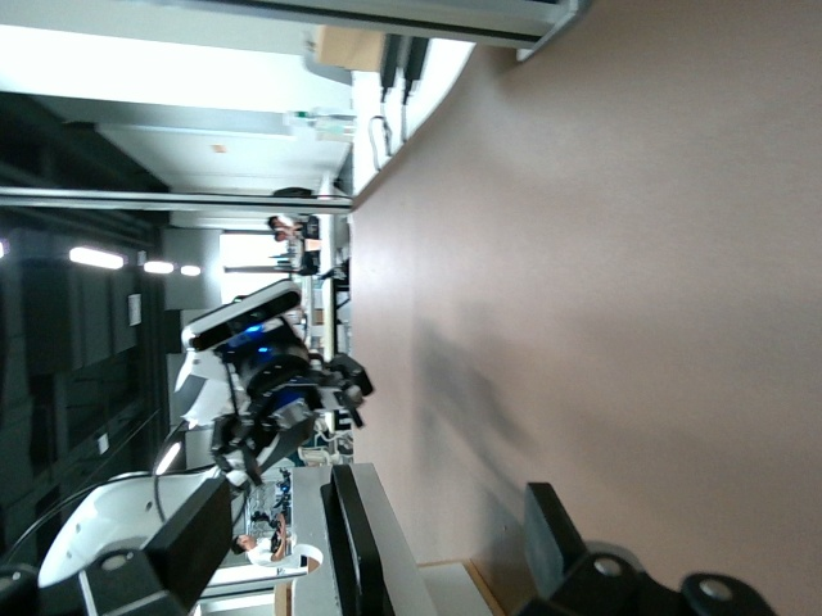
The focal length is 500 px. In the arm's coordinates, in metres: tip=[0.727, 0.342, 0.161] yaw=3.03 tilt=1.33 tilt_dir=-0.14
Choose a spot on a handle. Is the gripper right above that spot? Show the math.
Handle: pixel (353, 552)
Where the gripper would land: (754, 442)
Offset right in the picture ≈ -0.111 m
Offset up in the picture ≈ -0.087 m
Picture right, in the arm's axes = (cos(yaw), sin(yaw)) = (cos(3.03), sin(3.03)) = (-0.994, 0.111)
Picture up, in the arm's axes = (-sin(yaw), cos(yaw)) = (-0.111, -0.994)
Move = offset right × picture right + offset up × picture up = -0.111 × (-0.994, 0.111) + (-0.087) × (-0.111, -0.994) = (0.120, 0.074) m
Target = tip + move = (0.727, 0.342) + (0.120, 0.074) = (0.847, 0.416) m
Length of the move = √(0.120² + 0.074²) = 0.141 m
Lined up (within 0.02 m)? 0.141 ≥ 0.02, so no
